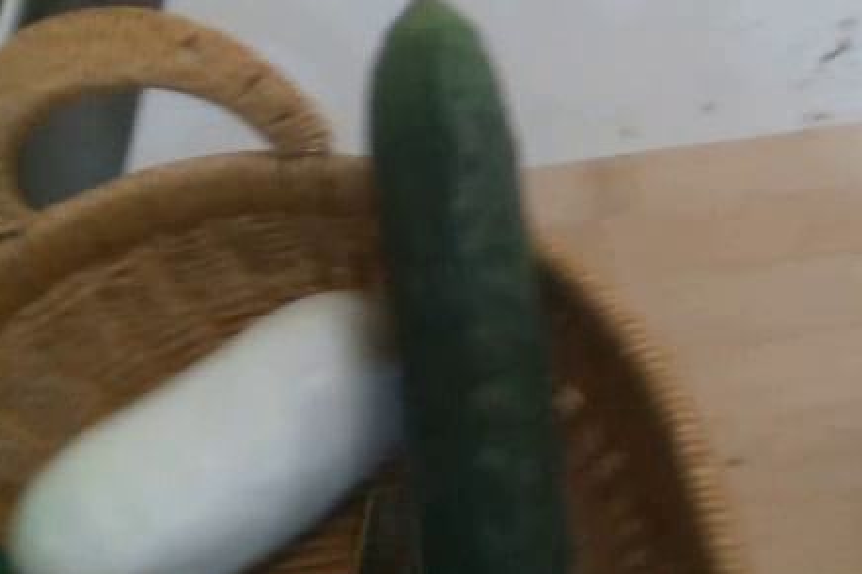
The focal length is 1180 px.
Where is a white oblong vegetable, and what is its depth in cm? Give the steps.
Location: (197, 480)
Edges: (161, 387), (268, 554)
Size in the image = √((268 - 161)² + (554 - 387)²) = 198 px
Real size ≈ 5.5 cm
Distance from the camera = focal length × real size / size in the image = 1180 × 5.5 / 198 = 32.8 cm
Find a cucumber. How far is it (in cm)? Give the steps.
Location: (464, 276)
Edges: (400, 347), (546, 329)
Size in the image = √((546 - 400)² + (347 - 329)²) = 147 px
Real size ≈ 3.5 cm
Distance from the camera = focal length × real size / size in the image = 1180 × 3.5 / 147 = 28.1 cm
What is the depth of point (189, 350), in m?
0.380
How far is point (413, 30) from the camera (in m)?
0.280
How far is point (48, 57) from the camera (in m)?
0.310
